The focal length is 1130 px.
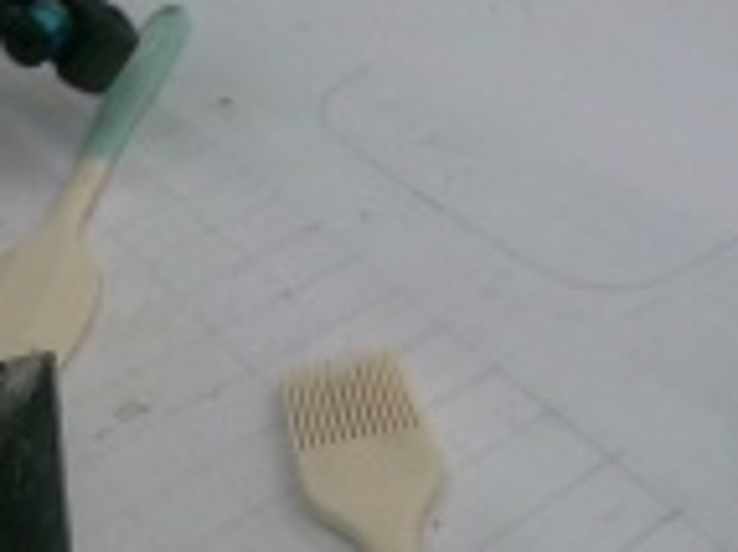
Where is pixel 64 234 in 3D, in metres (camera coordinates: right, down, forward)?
(-0.092, -0.012, 0.335)

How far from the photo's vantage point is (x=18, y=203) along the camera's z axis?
1.147 feet

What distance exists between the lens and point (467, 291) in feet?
0.997

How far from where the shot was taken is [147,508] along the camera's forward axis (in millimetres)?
252

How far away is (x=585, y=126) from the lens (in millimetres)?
362

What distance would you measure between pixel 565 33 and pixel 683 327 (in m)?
0.156

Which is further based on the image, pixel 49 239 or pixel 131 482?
pixel 49 239

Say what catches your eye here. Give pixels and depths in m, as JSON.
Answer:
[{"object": "white mat", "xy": [647, 2], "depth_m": 0.423}, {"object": "pastry brush", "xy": [399, 544], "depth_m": 0.234}]

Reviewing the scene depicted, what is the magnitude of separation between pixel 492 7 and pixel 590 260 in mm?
150

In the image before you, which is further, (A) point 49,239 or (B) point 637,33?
(B) point 637,33

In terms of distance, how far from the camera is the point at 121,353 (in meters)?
0.293

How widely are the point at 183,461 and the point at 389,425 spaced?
50 mm

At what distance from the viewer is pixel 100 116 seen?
385 mm

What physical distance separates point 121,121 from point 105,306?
9.5 cm

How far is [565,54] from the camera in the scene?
39.8 centimetres

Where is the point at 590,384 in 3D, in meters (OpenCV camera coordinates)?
(0.053, 0.027, 0.274)

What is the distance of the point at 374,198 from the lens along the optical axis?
340 millimetres
